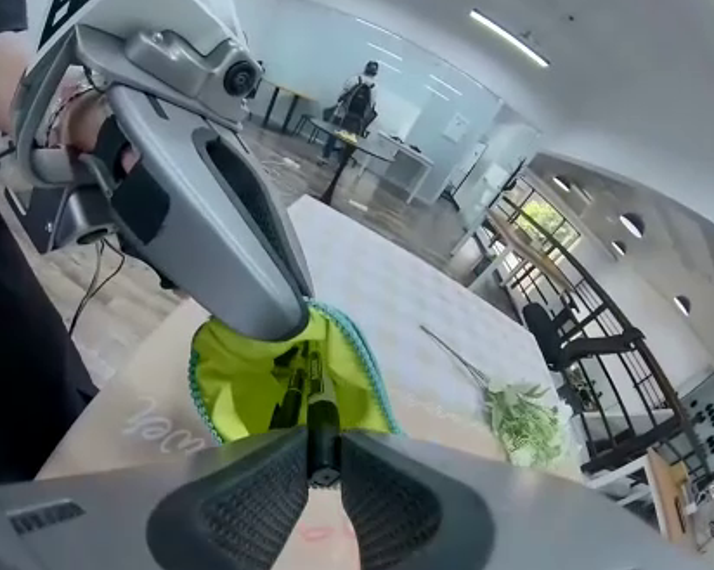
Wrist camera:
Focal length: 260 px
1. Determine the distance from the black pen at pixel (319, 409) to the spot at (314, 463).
0.02 meters
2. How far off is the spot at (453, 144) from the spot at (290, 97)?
2.98 meters
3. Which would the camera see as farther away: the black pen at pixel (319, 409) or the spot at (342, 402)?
the spot at (342, 402)
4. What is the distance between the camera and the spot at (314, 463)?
0.08 meters
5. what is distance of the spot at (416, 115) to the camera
4.17 meters
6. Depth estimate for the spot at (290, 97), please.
3.92 meters
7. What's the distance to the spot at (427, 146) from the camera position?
4.48 meters
